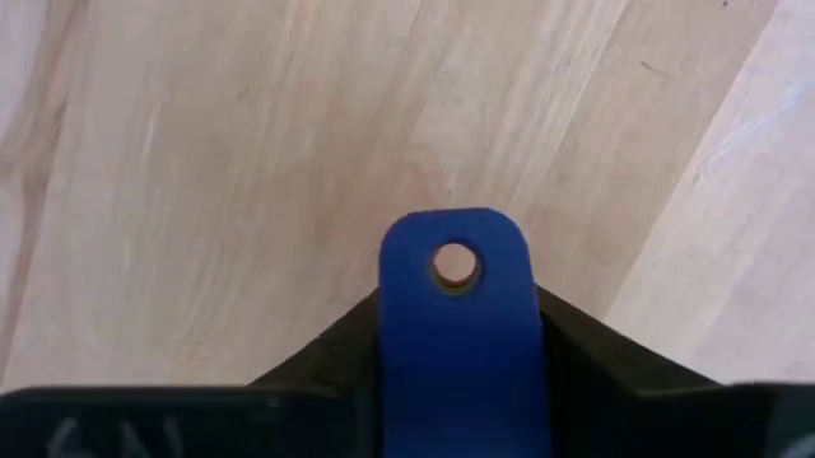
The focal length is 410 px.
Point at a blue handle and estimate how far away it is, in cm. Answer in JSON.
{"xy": [465, 402], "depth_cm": 7.4}
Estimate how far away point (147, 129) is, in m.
0.115
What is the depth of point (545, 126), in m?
0.130
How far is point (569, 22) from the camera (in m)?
0.122
